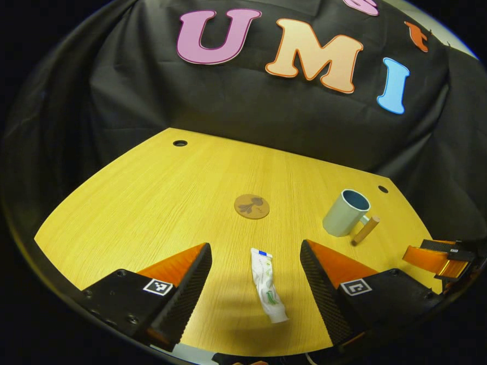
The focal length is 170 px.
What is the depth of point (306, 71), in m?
0.520
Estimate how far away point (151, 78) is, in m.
0.517
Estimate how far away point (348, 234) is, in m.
0.359
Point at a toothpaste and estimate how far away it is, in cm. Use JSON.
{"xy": [267, 285], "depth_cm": 21.6}
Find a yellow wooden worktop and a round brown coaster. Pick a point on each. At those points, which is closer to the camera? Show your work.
Yellow wooden worktop: at (138, 207), depth: about 31.0 cm
Round brown coaster: at (252, 207), depth: about 39.2 cm
Depths: 31.0 < 39.2
Closer: yellow wooden worktop
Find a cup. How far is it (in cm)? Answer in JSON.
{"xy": [347, 212], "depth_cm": 29.9}
